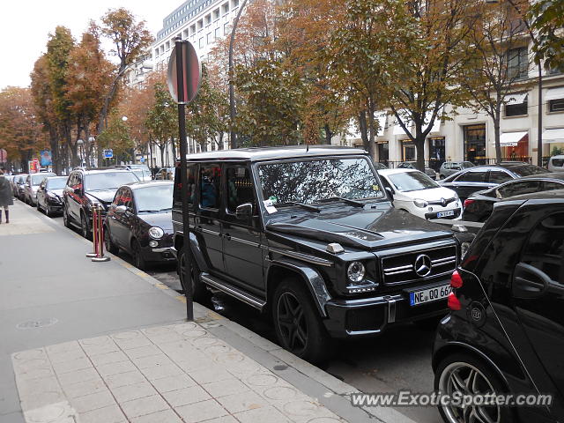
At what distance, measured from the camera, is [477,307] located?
334cm

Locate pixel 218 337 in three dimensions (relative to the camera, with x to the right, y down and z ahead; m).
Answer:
(-0.63, 1.26, 5.43)

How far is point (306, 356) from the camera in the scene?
4848mm

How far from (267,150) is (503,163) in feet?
39.4

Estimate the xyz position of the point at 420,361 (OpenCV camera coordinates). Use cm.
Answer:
(129, 140, 507)

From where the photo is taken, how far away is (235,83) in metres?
15.6

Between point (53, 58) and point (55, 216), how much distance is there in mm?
18660

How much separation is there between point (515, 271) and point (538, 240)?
224mm

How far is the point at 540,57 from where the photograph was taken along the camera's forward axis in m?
9.12

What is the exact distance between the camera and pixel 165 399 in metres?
4.02

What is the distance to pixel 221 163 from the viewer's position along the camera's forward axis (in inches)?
252

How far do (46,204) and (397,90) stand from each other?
46.1 feet

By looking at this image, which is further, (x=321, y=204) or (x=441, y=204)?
(x=441, y=204)

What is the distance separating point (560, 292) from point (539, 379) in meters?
0.49

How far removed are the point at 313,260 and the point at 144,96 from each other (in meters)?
59.5

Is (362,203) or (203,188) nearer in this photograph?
(362,203)

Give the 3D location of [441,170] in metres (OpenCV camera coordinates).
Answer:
(11.27, -2.89, 38.50)

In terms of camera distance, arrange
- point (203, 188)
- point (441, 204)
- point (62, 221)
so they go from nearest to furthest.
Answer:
point (203, 188) < point (441, 204) < point (62, 221)

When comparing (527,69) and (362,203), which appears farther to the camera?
(527,69)

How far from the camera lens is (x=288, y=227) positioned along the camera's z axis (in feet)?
16.9

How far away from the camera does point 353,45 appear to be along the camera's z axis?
1506 cm

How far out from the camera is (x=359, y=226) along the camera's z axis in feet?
16.4

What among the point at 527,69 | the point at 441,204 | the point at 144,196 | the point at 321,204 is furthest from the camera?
the point at 527,69
